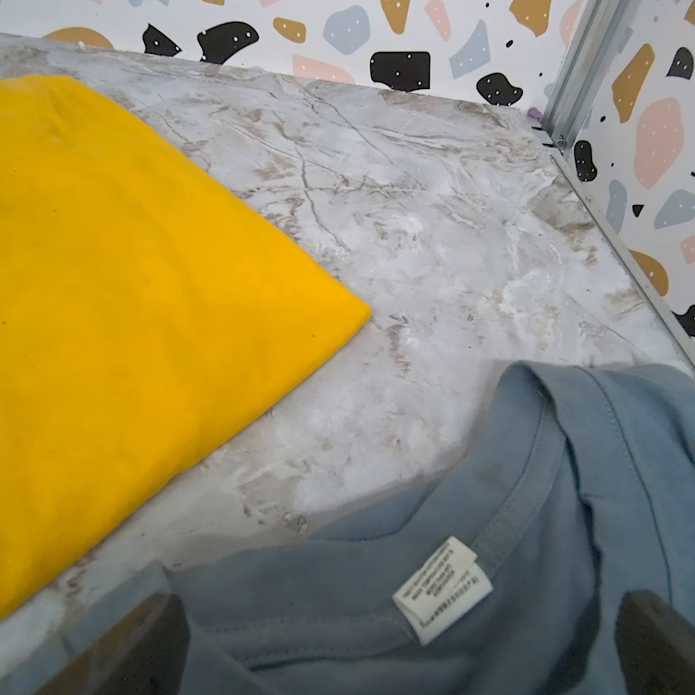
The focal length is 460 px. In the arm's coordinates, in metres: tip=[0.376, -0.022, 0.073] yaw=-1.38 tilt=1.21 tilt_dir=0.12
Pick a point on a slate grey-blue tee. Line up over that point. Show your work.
Slate grey-blue tee: pixel (678, 499)
Going straight down, the gripper lands at: (379, 659)
Gap right in the image ≈ 0.112 m
Gap up in the image ≈ 0.053 m
Image right, in the arm's axes = (cos(yaw), sin(yaw)) = (cos(-1.38), sin(-1.38)) = (0.190, -0.982)
Image up, in the arm's axes = (-sin(yaw), cos(yaw)) = (0.982, 0.190)
Move = gap right · image right + gap up · image up = 0.112 · (0.190, -0.982) + 0.053 · (0.982, 0.190) = (0.073, -0.100) m
Goal = tip + move = (0.376, -0.022) + (0.073, -0.100) = (0.449, -0.122) m
Length of the move = √(0.073² + (-0.100)²) = 0.124 m
Lined up to begin with (within 0.02 m)? 0.124 ≥ 0.02, so no
